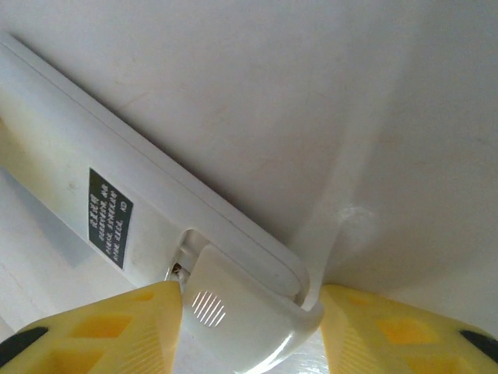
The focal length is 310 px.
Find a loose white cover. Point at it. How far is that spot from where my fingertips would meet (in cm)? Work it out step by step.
Where the fingertips would meet: at (251, 296), depth ≈ 9.4 cm
Loose white cover: at (233, 319), depth ≈ 8.3 cm
Forward = object depth − fingertip depth = 8.3 − 9.4 = -1.1 cm
Right of the fingertips ≈ -0.5 cm
Down from the fingertips ≈ 0.2 cm
Distance = √(forward² + right² + down²) = √((-1.1)² + (-0.5)² + 0.2²) = 1.2 cm
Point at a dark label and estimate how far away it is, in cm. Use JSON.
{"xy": [109, 214], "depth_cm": 9.1}
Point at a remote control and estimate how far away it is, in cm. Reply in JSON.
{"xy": [152, 209], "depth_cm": 8.0}
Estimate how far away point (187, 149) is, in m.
0.088
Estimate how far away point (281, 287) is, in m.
0.074
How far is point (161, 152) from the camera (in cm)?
8.5
